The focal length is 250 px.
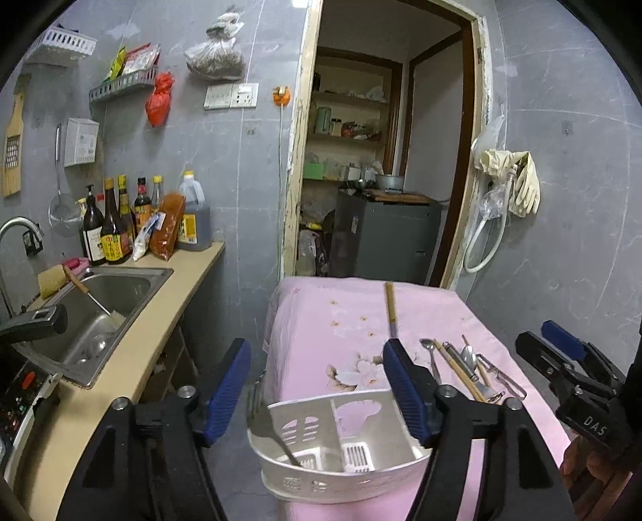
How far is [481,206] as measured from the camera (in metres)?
0.719

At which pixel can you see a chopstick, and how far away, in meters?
(389, 307), 0.539 meters

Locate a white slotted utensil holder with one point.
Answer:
(333, 477)

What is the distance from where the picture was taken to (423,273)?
1.384 m

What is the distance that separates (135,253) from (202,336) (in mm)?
486

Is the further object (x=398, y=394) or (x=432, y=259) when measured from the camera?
(x=432, y=259)

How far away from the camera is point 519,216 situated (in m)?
0.648

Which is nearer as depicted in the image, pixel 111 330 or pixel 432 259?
pixel 111 330

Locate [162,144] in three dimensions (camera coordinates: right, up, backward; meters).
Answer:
(-0.516, 0.450, -0.614)

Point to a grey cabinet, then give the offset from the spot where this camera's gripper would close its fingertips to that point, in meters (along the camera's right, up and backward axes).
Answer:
(385,237), offset (0.357, 0.255, -1.108)

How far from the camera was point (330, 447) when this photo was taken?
0.221 metres

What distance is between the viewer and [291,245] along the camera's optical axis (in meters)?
0.848

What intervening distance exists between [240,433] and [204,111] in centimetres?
123.3

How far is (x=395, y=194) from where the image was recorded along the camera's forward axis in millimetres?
1250

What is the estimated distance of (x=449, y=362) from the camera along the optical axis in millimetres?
392

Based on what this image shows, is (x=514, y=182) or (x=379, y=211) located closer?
(x=514, y=182)

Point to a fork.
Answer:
(277,437)

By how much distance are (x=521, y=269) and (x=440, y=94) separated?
3.950ft

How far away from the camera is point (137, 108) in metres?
0.526

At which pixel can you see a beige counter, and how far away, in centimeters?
(169, 321), 41.1 centimeters

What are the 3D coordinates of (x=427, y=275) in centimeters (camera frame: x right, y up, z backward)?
(66.0, 2.2, -138.3)

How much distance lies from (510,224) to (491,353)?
0.628m

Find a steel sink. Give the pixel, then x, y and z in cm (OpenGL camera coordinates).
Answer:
(124, 286), at (-54.5, -1.9, -54.3)
